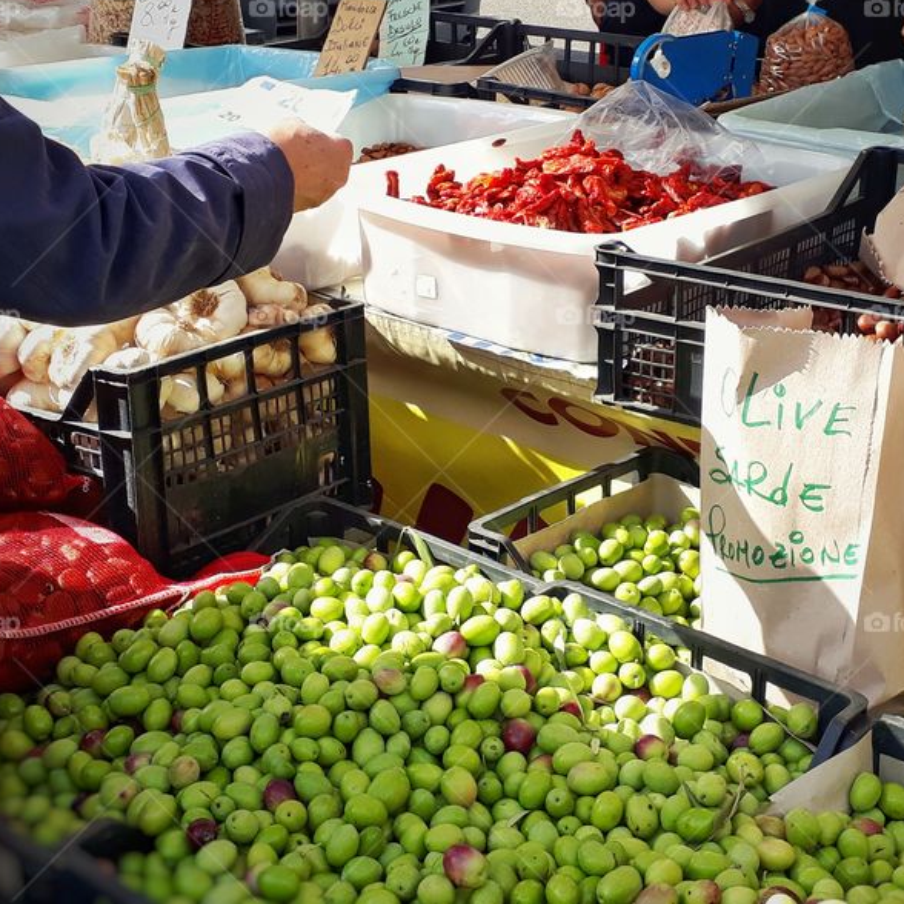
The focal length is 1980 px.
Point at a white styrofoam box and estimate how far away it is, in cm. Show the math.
Location: (548, 262)
Edge pixels: (368, 266), (829, 202)
Apparent size = sqrt((829 - 368)^2 + (266 - 202)^2) = 465 px
Physical size: about 46.3 cm
Depth = focal length * physical size / apparent size = 1980 * 46.3 / 465 = 197.1 cm
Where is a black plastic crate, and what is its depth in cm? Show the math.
Location: (689, 640)
Edge pixels: (292, 506), (864, 714)
Apparent size = sqrt((864 - 292)^2 + (714 - 506)^2) = 609 px
Physical size: about 50.8 cm
Depth = focal length * physical size / apparent size = 1980 * 50.8 / 609 = 165.2 cm
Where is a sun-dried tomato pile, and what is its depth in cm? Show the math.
Location: (580, 191)
Edge pixels: (389, 191), (767, 188)
Apparent size = sqrt((767 - 389)^2 + (191 - 188)^2) = 378 px
Physical size: about 39.3 cm
Depth = focal length * physical size / apparent size = 1980 * 39.3 / 378 = 205.9 cm
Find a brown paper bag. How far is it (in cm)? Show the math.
Location: (835, 497)
Edge pixels: (810, 309), (869, 700)
Apparent size = sqrt((869 - 810)^2 + (700 - 309)^2) = 395 px
Physical size: about 32.1 cm
Depth = focal length * physical size / apparent size = 1980 * 32.1 / 395 = 160.9 cm
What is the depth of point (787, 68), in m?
2.63
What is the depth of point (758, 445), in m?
1.64
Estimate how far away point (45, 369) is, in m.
1.91
